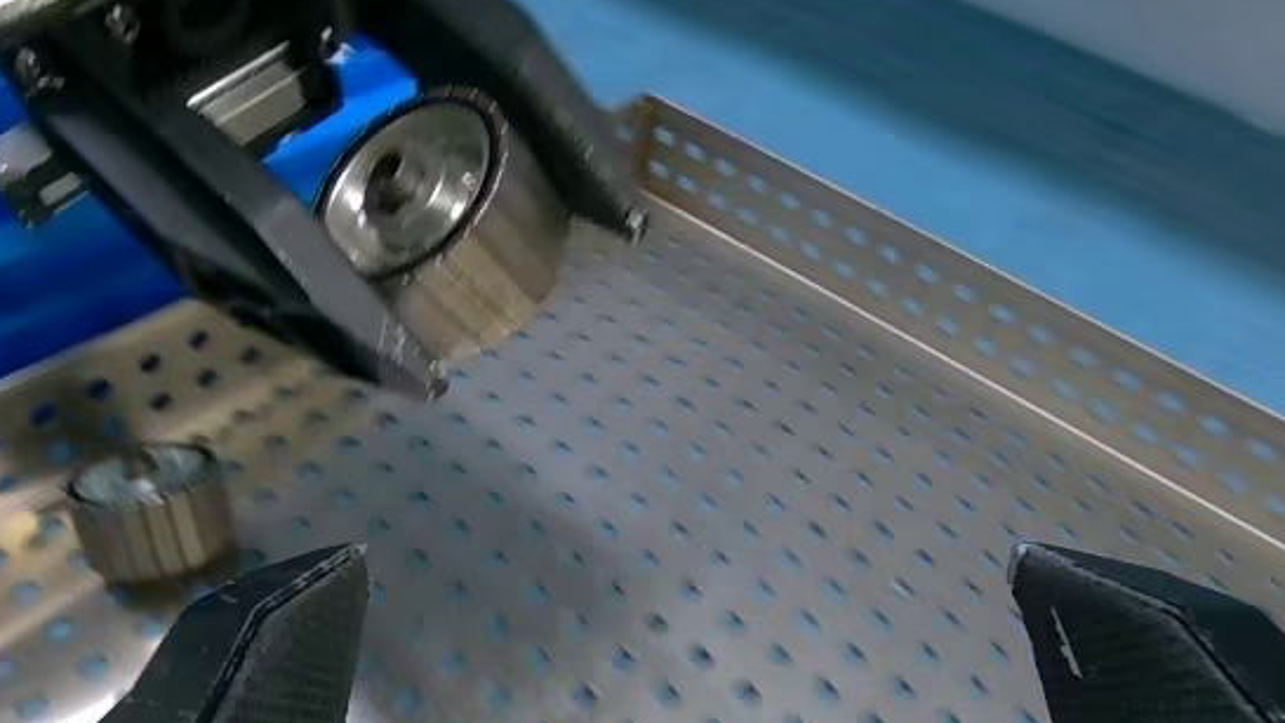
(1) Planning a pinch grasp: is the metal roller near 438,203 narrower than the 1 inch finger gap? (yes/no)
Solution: no
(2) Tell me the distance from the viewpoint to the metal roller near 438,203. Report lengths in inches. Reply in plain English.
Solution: 5.3 inches or so.
